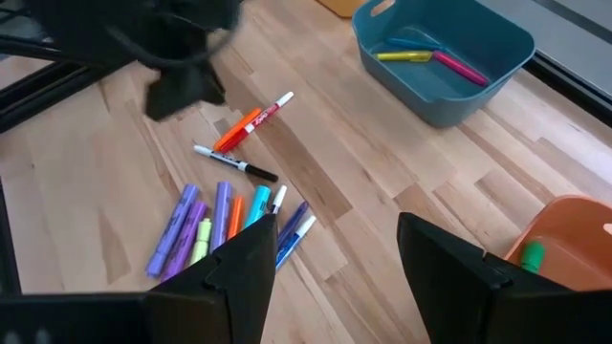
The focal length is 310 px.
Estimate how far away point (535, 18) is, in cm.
166.9
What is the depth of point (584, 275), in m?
0.32
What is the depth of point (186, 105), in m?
0.28
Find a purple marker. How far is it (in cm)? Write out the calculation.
Location: (189, 191)
Edge pixels: (150, 277), (193, 185)
Span in the image = √((193 - 150)² + (277 - 185)²) = 102 px
Actual span ≈ 12.1 cm
Depth = focal length · actual span / span in the image = 310 · 12.1 / 102 = 36.8 cm
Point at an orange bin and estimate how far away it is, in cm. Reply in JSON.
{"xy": [568, 227], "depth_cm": 31.2}
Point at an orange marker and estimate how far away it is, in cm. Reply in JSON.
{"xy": [250, 118], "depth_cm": 45.4}
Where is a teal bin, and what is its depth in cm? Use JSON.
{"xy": [479, 37], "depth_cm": 42.1}
